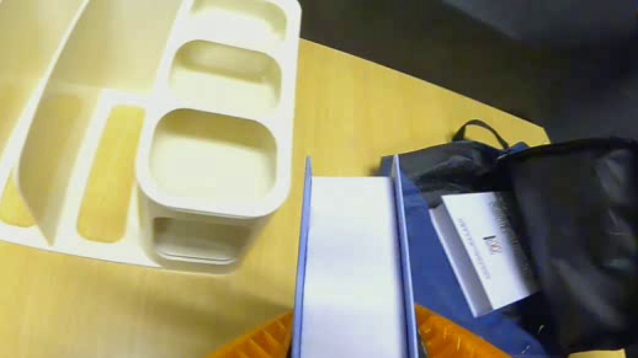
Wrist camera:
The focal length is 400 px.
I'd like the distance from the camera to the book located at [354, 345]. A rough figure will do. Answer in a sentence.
The camera is separated from the book located at [354, 345] by 0.11 m.
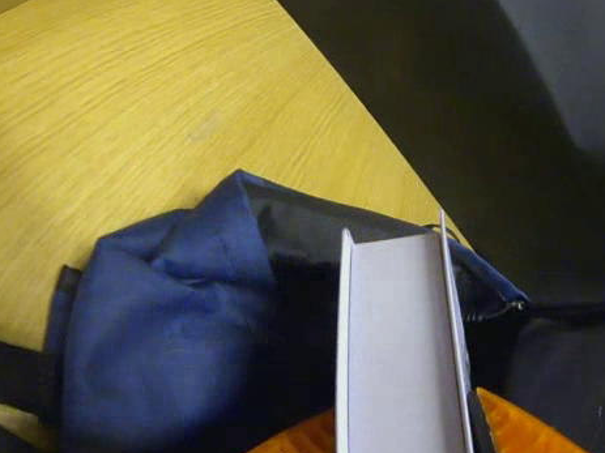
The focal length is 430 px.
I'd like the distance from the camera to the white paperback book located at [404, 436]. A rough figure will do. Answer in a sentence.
The camera is separated from the white paperback book located at [404, 436] by 0.10 m.
